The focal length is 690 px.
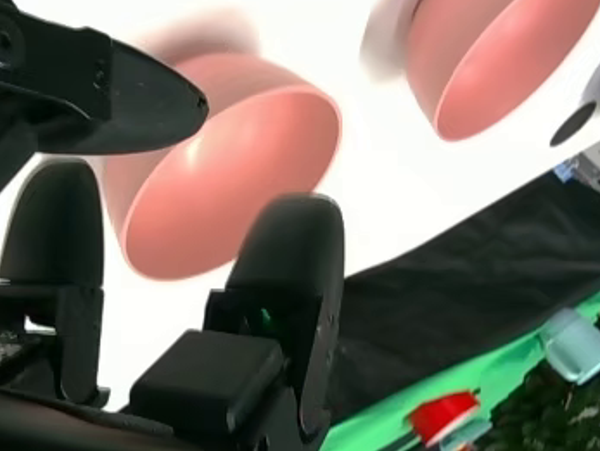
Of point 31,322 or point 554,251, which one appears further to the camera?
point 554,251

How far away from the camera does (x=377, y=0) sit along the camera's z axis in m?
0.373

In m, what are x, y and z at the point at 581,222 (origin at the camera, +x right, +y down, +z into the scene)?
(0.403, -0.003, 1.024)

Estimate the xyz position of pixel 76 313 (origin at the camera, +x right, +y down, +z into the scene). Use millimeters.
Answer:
(-42, 16, 124)

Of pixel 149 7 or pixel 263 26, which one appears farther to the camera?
pixel 263 26

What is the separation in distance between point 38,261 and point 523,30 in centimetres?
37.3

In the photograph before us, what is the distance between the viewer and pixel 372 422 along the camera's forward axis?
0.891 m

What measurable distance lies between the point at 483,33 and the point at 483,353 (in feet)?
2.090

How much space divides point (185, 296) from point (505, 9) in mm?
285

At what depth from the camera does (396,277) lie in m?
0.936

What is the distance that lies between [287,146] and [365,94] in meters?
0.097

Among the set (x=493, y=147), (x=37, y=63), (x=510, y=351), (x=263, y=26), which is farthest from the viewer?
(x=510, y=351)

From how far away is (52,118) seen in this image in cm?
9.2

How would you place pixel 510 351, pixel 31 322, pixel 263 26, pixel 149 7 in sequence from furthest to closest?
pixel 510 351 > pixel 263 26 > pixel 149 7 > pixel 31 322

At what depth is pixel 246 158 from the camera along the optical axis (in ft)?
1.205

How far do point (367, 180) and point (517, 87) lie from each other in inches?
5.35

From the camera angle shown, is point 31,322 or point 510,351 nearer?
point 31,322

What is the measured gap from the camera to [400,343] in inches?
35.44

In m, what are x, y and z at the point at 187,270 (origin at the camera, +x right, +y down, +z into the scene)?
(-0.058, 0.023, 0.346)

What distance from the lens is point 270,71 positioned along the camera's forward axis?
11.87 inches

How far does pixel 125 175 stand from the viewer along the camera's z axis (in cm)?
30.3

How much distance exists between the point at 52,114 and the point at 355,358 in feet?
2.729

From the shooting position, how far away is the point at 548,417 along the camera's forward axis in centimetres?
364.5
